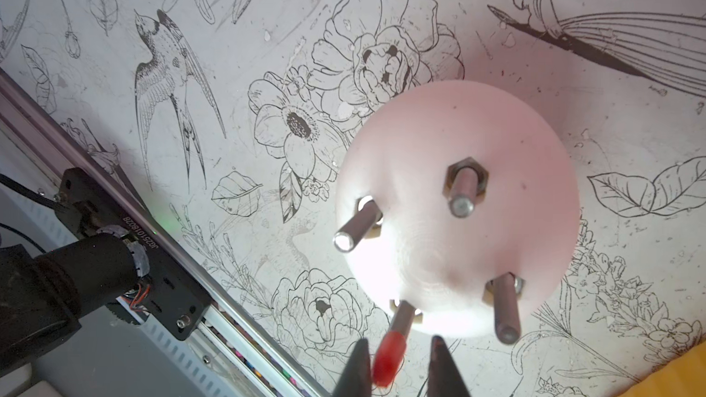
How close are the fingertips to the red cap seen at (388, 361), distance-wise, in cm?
0.4 cm
